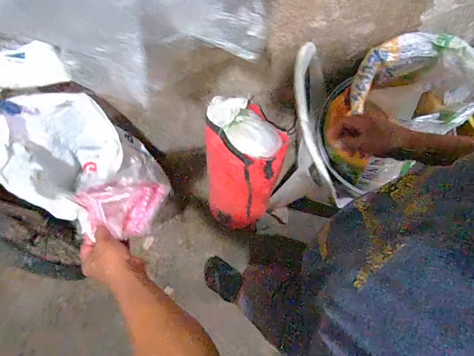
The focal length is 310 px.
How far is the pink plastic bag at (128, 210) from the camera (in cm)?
50.7
